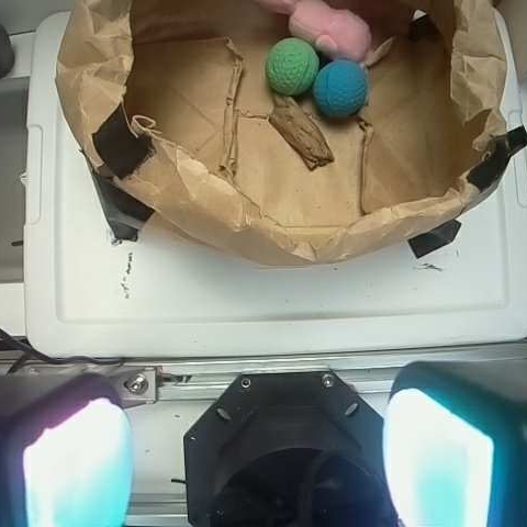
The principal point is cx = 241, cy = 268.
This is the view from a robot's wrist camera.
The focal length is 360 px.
Compute the position of the pink plush toy relative to the camera in centimetres. Axis convention: x right, y down, z forward.

(6.8, -17.1, 25.2)

What is the camera-relative position of the green ball, in centimetres, with the axes x right, y down, z forward?

(3.6, -14.8, 25.2)

